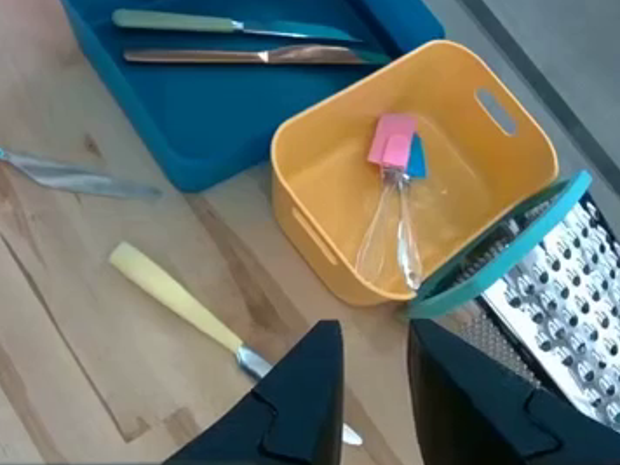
sensor-to-point <547, 417> distance: 67 millimeters
distance from point <11, 251> to point <612, 455>: 402 millimeters
point <197, 368> ↔ point <77, 427> distance: 81 millimeters
Distance (point <547, 417>, point <591, 216>): 349 millimeters
depth at point <93, 366>: 371 millimeters
depth at point <197, 368>: 386 millimeters
